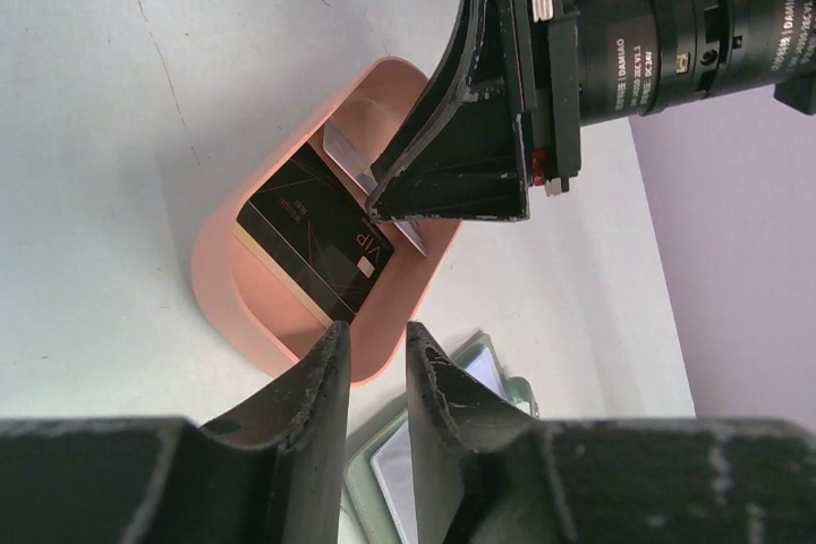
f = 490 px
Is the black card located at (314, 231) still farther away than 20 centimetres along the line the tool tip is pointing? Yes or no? No.
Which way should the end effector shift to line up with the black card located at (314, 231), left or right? left
